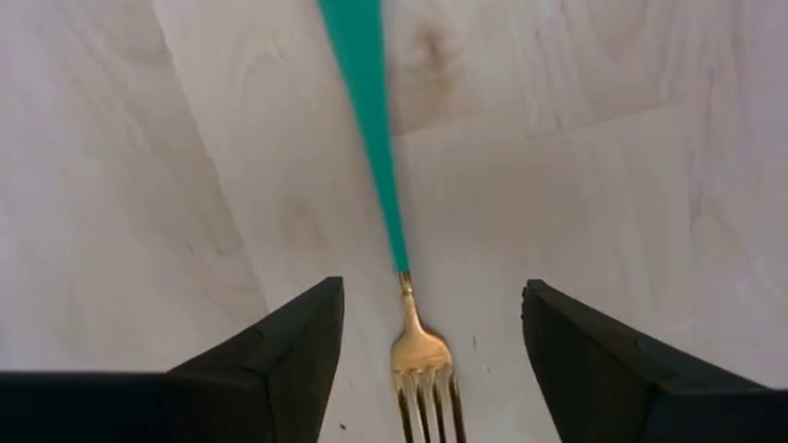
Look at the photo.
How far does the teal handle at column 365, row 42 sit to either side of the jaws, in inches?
left by 0.8 in
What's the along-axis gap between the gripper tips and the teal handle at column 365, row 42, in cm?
2.9 cm
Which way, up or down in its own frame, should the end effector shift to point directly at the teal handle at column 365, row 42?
up
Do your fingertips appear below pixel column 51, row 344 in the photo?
no
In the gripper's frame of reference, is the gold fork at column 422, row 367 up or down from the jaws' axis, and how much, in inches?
down by 1.7 in
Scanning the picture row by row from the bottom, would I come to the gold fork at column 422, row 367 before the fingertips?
yes
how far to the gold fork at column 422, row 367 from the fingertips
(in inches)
1.8 in
